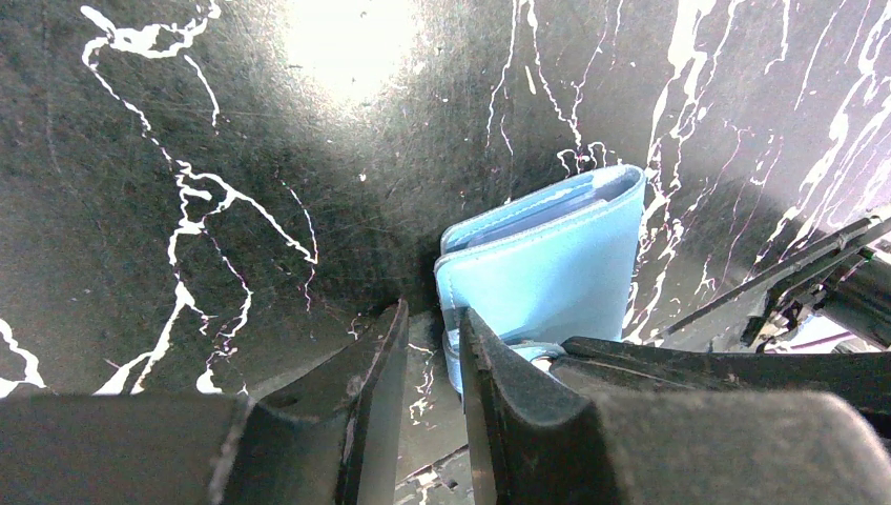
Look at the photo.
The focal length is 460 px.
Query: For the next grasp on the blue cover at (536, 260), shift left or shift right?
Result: right
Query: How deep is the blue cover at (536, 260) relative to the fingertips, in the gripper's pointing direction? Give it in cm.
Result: 0.8 cm
